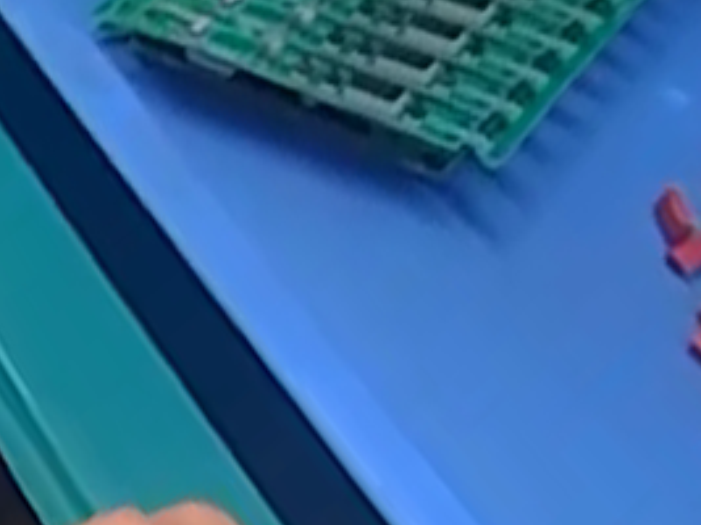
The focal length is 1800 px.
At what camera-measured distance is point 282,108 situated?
506 mm

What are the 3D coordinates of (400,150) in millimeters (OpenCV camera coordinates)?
(13, -30, 485)

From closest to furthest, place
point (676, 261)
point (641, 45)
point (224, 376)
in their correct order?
1. point (224, 376)
2. point (676, 261)
3. point (641, 45)

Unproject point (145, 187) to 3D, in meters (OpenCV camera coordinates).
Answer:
(-0.049, -0.018, 0.432)

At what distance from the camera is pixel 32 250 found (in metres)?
0.473

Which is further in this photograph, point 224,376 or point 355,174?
point 355,174

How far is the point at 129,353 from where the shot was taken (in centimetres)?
44.6

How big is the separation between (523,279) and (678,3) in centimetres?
13.4

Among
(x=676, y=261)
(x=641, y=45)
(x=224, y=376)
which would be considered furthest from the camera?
(x=641, y=45)

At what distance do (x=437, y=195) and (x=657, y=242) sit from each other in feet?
0.194

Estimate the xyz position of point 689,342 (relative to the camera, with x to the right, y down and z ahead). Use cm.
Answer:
(8.3, 2.0, 44.6)

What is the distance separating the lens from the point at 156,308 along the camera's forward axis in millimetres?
442

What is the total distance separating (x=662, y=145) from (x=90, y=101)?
159 millimetres

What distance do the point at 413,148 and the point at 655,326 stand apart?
0.269 feet

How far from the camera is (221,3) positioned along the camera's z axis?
49.9 centimetres

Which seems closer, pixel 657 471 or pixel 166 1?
pixel 657 471

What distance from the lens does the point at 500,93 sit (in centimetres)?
47.4

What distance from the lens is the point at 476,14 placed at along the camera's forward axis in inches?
19.41

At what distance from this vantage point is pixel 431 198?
1.569 feet

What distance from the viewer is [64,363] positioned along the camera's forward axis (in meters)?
0.445

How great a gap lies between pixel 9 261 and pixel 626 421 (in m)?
0.164

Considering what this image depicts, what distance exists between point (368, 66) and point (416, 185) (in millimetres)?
34

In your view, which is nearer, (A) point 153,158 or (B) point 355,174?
(A) point 153,158
